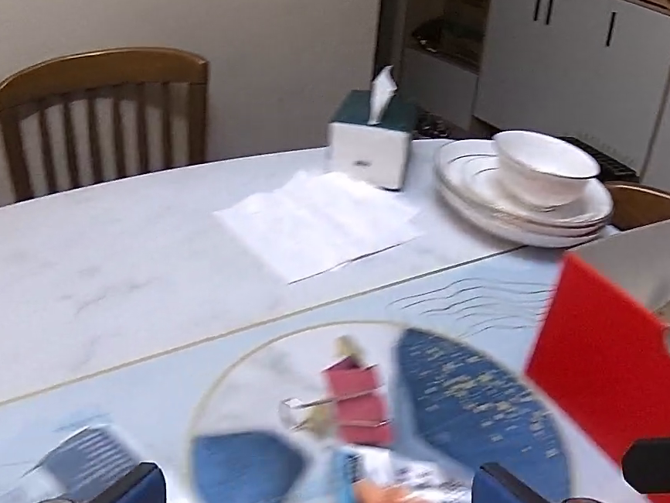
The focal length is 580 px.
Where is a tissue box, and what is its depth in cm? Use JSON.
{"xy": [371, 154], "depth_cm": 61.1}
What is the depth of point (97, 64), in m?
1.020
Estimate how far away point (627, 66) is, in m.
1.834
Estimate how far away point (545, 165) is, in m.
0.575
